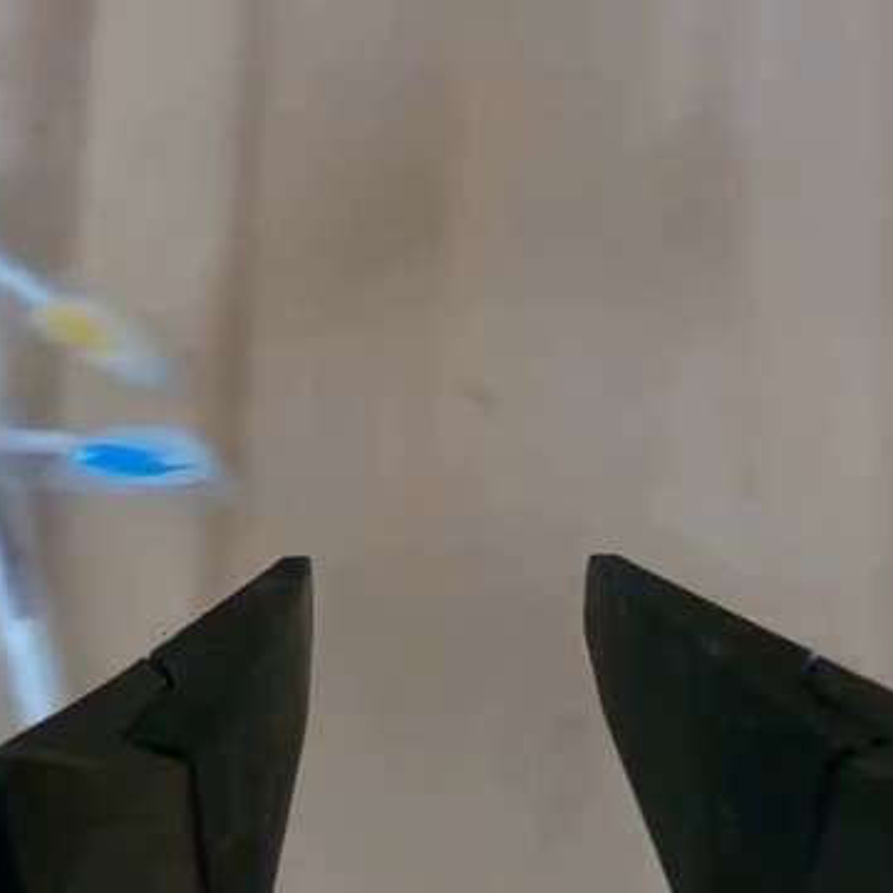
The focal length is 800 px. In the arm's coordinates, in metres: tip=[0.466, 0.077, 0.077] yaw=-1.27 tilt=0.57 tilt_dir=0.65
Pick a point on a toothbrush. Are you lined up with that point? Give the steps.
Toothbrush: at (80, 323)
Going straight down, the gripper lands at: (480, 586)
Gap right in the image ≈ -0.096 m
Gap up in the image ≈ 0.063 m
Image right, in the arm's axes = (cos(yaw), sin(yaw)) = (cos(-1.27), sin(-1.27)) = (0.296, -0.955)
Image up, in the arm's axes = (-sin(yaw), cos(yaw)) = (0.955, 0.296)
Move = gap right × image right + gap up × image up = -0.096 × (0.296, -0.955) + 0.063 × (0.955, 0.296) = (0.032, 0.110) m
New position = tip + move = (0.466, 0.077) + (0.032, 0.110) = (0.498, 0.187) m
Distance to move = √(0.032² + 0.110²) = 0.115 m
Lined up (within 0.02 m)? 0.115 ≥ 0.02, so no
